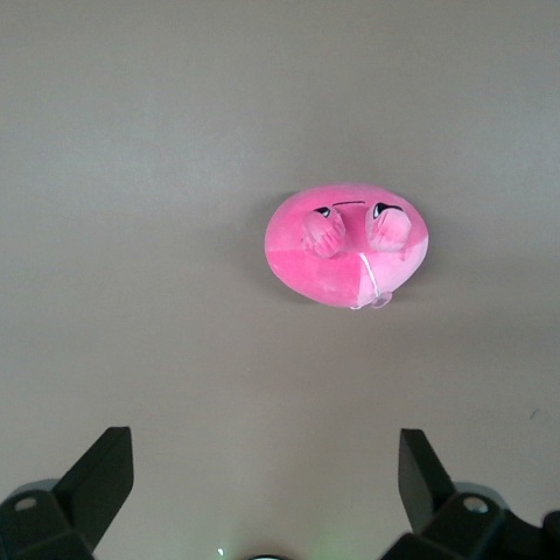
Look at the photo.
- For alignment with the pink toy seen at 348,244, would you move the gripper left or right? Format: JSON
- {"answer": "right"}
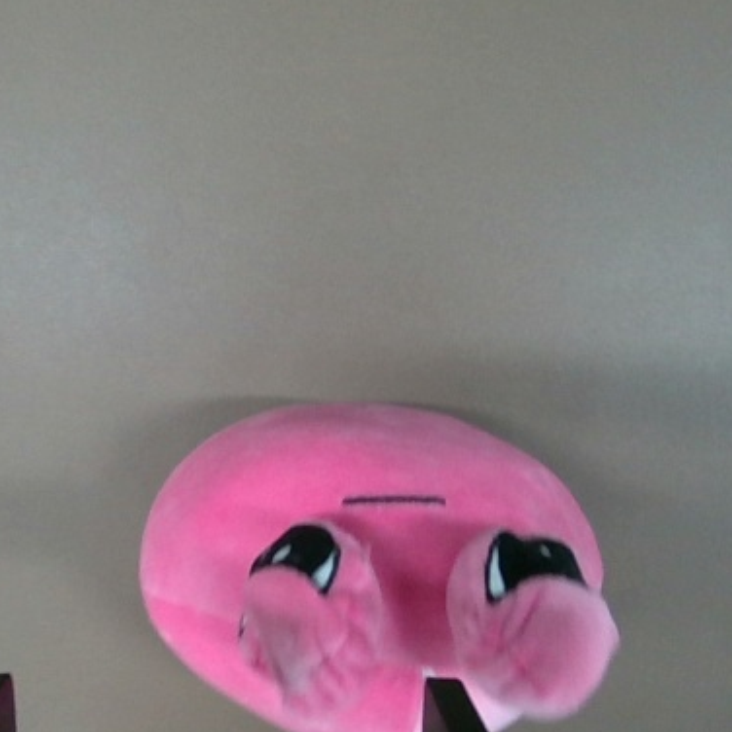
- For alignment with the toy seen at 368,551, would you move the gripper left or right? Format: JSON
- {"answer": "right"}
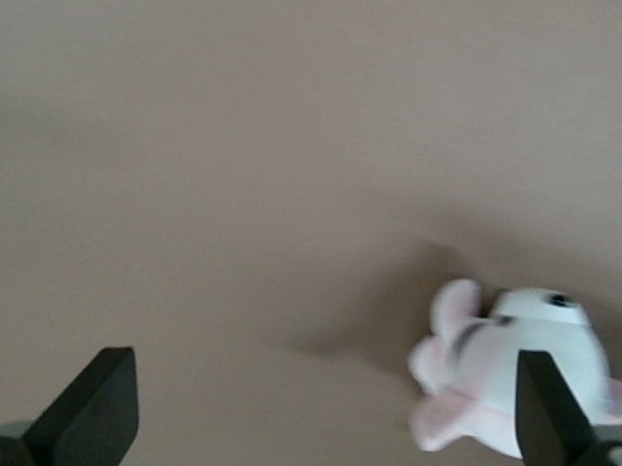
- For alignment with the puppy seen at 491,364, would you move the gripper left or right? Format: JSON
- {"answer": "right"}
